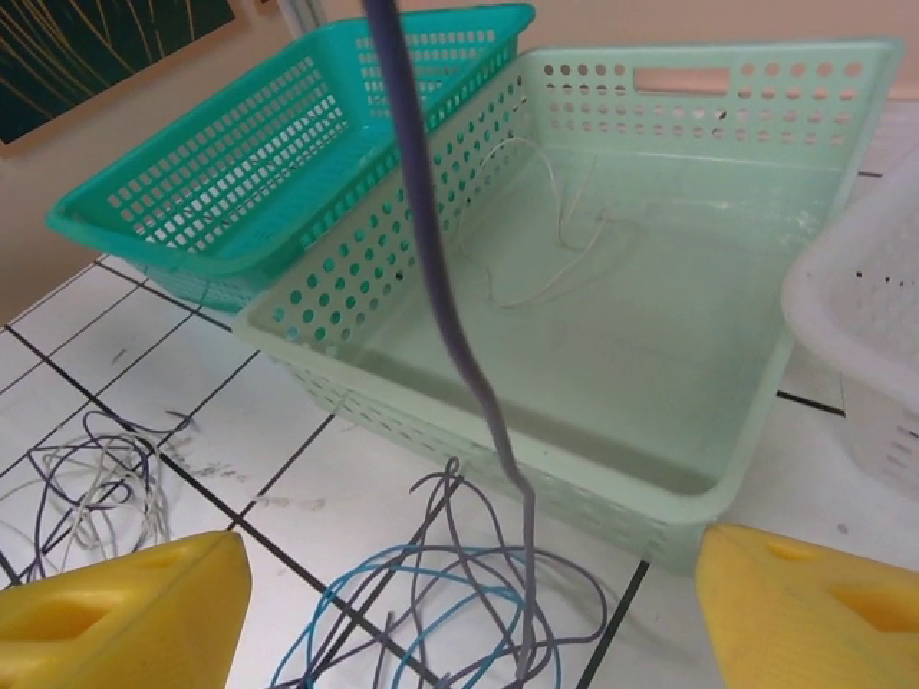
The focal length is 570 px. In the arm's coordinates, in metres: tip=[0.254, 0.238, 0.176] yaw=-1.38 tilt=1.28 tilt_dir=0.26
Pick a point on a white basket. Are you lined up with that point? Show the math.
White basket: at (850, 297)
Where the gripper would land if lowered straight down: below the picture
Offset right in the picture: about 0.127 m
Offset up in the picture: about 0.117 m
Picture right, in the arm's axes = (cos(yaw), sin(yaw)) = (cos(-1.38), sin(-1.38)) = (0.190, -0.982)
Picture up, in the arm's axes = (-sin(yaw), cos(yaw)) = (0.982, 0.190)
Move = offset right * picture right + offset up * picture up = 0.127 * (0.190, -0.982) + 0.117 * (0.982, 0.190) = (0.139, -0.102) m
Goal = tip + move = (0.254, 0.238) + (0.139, -0.102) = (0.393, 0.136) m
Distance to move = sqrt(0.139^2 + (-0.102)^2) = 0.172 m
Lined up (within 0.02 m)? 0.172 >= 0.02, so no
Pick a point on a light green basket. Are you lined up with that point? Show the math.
Light green basket: at (636, 379)
Where the gripper would land if lowered straight down: below the picture
Offset right in the picture: about 0.057 m
Offset up in the picture: about 0.169 m
Picture right, in the arm's axes = (cos(yaw), sin(yaw)) = (cos(-1.38), sin(-1.38)) = (0.190, -0.982)
Picture up, in the arm's axes = (-sin(yaw), cos(yaw)) = (0.982, 0.190)
Move = offset right * picture right + offset up * picture up = 0.057 * (0.190, -0.982) + 0.169 * (0.982, 0.190) = (0.177, -0.024) m
Goal = tip + move = (0.254, 0.238) + (0.177, -0.024) = (0.431, 0.214) m
Distance to move = sqrt(0.177^2 + (-0.024)^2) = 0.179 m
Lined up (within 0.02 m)? 0.179 >= 0.02, so no
